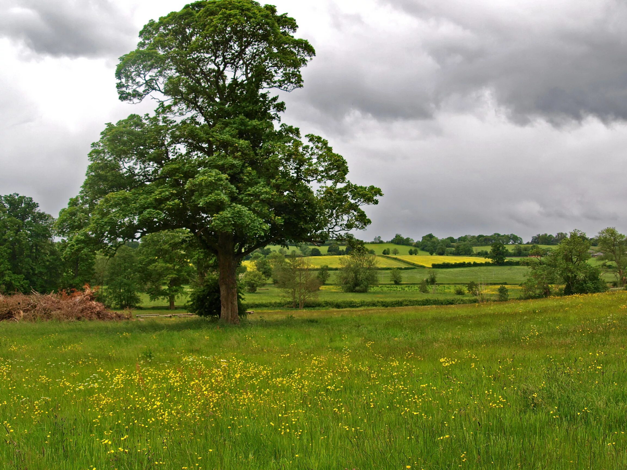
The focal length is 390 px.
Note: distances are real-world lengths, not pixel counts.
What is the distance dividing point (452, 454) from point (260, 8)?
2456 centimetres

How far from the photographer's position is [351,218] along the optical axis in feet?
75.2

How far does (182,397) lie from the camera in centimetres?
763

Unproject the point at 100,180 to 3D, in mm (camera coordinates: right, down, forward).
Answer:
(-12134, -3125, 22188)

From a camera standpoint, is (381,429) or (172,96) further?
(172,96)

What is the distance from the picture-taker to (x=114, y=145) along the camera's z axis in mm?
21703

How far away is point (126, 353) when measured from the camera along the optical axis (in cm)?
1338

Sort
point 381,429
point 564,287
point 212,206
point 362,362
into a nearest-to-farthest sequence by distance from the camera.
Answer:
point 381,429 → point 362,362 → point 212,206 → point 564,287

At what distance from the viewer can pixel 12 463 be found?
16.0 feet

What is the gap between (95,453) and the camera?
5.12m

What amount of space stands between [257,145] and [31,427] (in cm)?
1992

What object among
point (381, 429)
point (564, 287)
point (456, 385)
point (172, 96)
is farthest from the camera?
point (564, 287)

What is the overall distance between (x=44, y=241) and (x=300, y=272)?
38808 millimetres

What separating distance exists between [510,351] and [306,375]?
5.96m

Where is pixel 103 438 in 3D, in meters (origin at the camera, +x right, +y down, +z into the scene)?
(-3.09, 2.99, 5.72)

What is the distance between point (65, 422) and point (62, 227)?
18.9 metres

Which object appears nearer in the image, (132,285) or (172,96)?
(172,96)

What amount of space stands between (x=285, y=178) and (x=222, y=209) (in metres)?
4.10

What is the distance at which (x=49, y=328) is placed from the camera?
22.2 meters

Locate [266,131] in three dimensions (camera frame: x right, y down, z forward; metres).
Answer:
(-2.81, -6.20, 23.31)

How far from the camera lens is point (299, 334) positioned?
1786cm

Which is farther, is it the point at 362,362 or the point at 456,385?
the point at 362,362

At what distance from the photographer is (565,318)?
17562 millimetres
